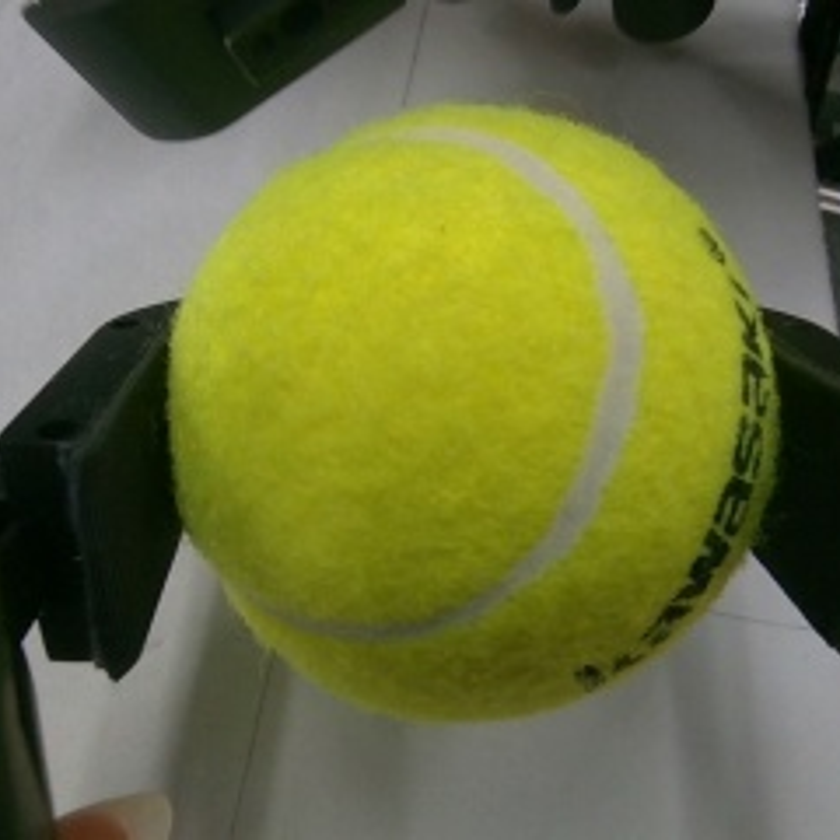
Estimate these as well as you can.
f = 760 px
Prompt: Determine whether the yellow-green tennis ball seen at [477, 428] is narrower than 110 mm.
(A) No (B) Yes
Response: (B) Yes

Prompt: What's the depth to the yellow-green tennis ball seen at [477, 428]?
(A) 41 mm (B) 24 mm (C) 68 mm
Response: (C) 68 mm

